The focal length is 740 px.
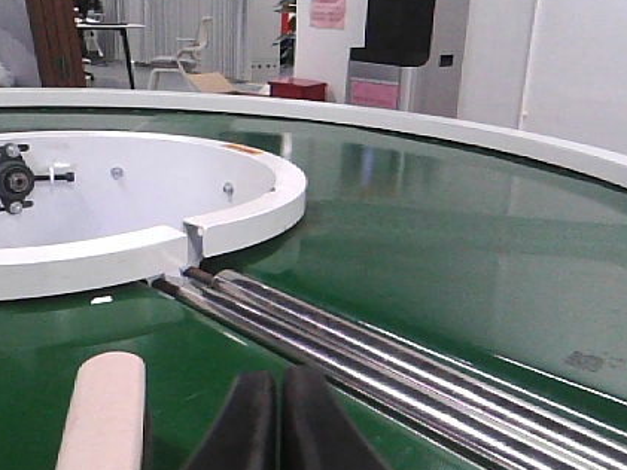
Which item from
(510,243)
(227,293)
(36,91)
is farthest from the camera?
(36,91)

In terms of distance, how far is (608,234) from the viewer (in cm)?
88.9

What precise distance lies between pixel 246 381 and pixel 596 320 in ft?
1.872

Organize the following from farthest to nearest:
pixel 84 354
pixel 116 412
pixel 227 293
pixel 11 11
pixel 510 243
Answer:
pixel 11 11 > pixel 510 243 > pixel 227 293 > pixel 84 354 > pixel 116 412

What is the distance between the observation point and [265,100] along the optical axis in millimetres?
1664

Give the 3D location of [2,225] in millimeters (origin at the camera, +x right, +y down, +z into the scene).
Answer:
(-466, -15, 1086)

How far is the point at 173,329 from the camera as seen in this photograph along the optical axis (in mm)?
583

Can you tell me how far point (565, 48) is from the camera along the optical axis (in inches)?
133.86

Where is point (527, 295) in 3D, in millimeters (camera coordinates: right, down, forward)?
(197, 56, 693)

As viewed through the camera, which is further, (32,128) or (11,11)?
(11,11)

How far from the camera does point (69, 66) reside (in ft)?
6.588

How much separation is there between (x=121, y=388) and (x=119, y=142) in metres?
0.809

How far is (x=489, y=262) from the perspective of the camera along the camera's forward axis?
0.778 metres

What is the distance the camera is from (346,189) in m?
1.046

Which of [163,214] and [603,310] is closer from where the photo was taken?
[603,310]

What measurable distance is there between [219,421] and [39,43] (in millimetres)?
2064

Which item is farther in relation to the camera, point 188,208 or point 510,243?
point 188,208

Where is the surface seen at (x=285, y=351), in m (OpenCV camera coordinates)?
(-0.021, 0.089, 0.557)

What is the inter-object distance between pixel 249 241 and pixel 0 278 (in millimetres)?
250

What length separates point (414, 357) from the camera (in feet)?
1.831

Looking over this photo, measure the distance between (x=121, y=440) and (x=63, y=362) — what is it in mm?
204

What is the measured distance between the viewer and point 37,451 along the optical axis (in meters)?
0.420

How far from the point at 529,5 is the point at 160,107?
7.744 feet
